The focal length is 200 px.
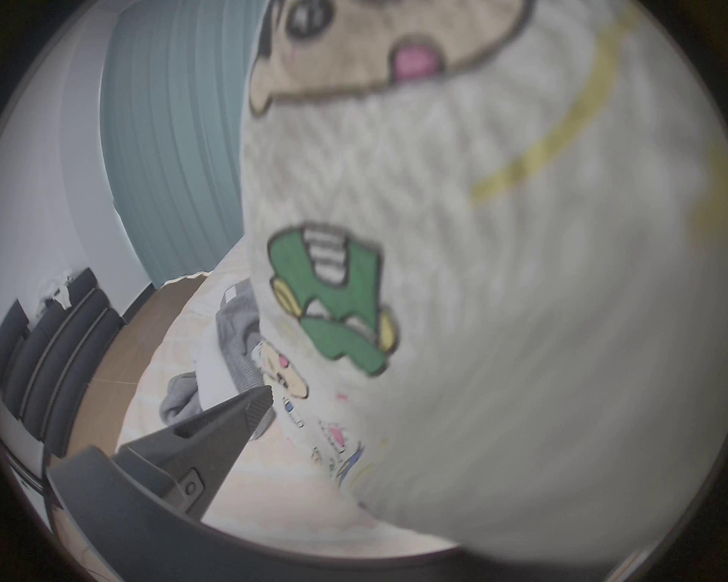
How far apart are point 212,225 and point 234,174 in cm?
44.8

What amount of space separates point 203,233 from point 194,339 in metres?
1.422

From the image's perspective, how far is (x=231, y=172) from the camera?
105.1 cm

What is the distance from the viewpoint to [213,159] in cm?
95.8

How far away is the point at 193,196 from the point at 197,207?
96 millimetres

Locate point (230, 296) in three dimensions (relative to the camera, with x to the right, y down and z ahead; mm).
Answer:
(-252, 10, 329)

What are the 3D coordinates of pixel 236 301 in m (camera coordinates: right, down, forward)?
(-0.199, 0.017, 0.274)

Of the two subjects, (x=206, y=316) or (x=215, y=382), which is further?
(x=206, y=316)

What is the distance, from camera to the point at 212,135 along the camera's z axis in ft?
2.811

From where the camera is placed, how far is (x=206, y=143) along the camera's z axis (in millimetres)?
873

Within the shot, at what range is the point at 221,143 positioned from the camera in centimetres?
91.2

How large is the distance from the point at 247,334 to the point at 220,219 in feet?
4.864

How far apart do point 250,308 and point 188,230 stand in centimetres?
161.4

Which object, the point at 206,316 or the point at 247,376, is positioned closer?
the point at 247,376

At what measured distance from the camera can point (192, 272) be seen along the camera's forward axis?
143.5cm

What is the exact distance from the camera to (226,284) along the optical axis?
45.6 centimetres

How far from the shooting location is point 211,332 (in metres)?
0.214

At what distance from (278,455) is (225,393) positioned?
9.8cm

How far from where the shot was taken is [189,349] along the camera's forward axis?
30.9 cm

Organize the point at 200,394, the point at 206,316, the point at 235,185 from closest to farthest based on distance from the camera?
the point at 200,394 → the point at 206,316 → the point at 235,185

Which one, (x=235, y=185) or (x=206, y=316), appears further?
(x=235, y=185)

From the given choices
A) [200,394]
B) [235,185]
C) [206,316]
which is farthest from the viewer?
[235,185]

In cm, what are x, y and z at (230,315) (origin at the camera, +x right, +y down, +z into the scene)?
(-19.1, 3.6, 24.8)
